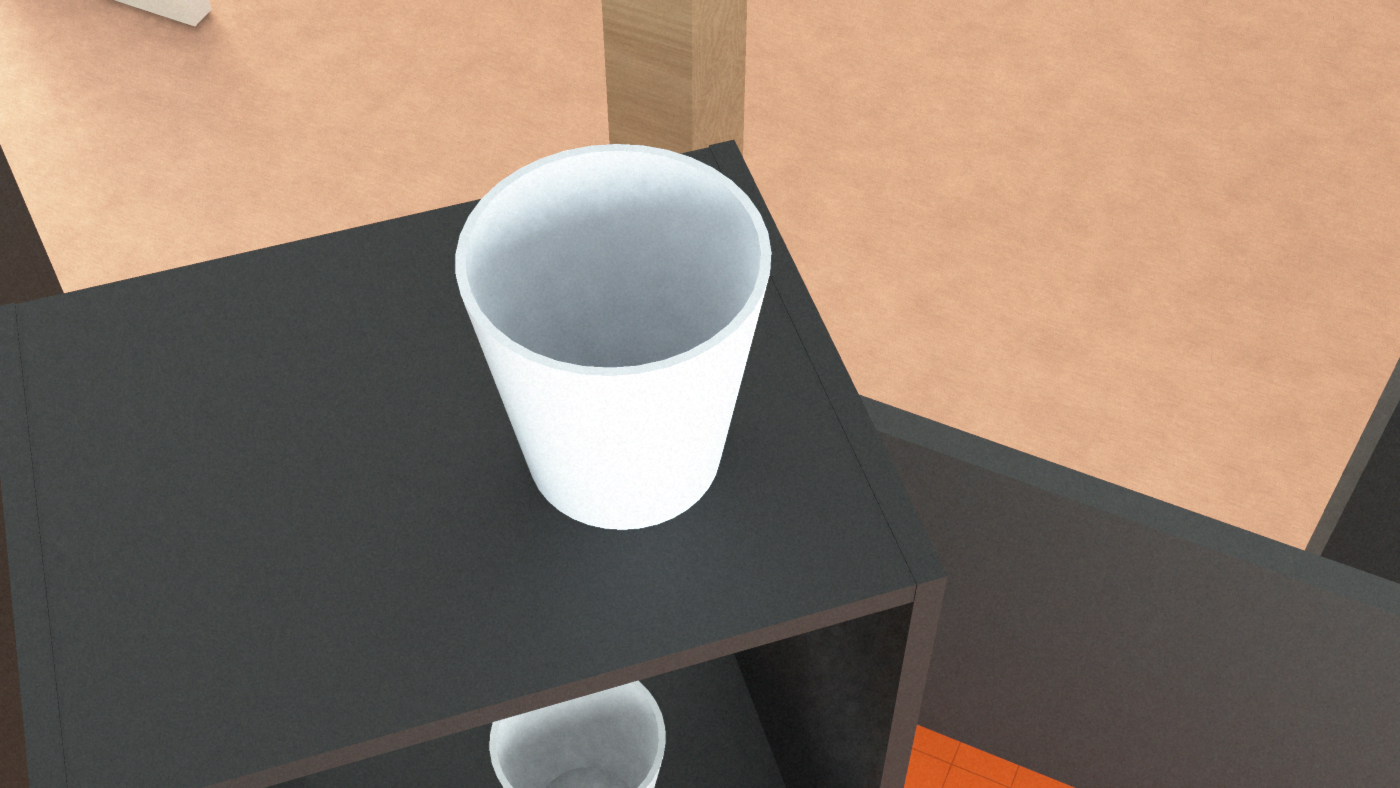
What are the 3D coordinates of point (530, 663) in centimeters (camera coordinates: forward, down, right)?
(52.6, 8.1, -5.1)

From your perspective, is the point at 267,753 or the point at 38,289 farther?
the point at 38,289

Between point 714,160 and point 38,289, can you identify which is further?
point 38,289

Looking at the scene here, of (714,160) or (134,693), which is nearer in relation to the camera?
(134,693)

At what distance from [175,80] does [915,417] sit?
2027 mm

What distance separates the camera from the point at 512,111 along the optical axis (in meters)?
2.672

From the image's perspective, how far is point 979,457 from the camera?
974mm

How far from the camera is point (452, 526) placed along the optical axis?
55.7 centimetres

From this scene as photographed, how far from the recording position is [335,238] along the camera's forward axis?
2.086 feet

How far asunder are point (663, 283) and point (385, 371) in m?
0.106

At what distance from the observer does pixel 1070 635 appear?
1.053 meters

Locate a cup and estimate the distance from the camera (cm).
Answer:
(610,300), 56.8 cm

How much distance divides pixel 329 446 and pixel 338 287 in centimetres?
7.1

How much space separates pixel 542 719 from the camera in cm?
80.2

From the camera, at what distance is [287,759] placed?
50.6 centimetres

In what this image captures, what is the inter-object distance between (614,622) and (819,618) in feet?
0.209

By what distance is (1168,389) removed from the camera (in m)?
2.333

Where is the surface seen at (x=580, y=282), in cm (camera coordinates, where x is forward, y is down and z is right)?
(56.0, -3.6, -3.8)
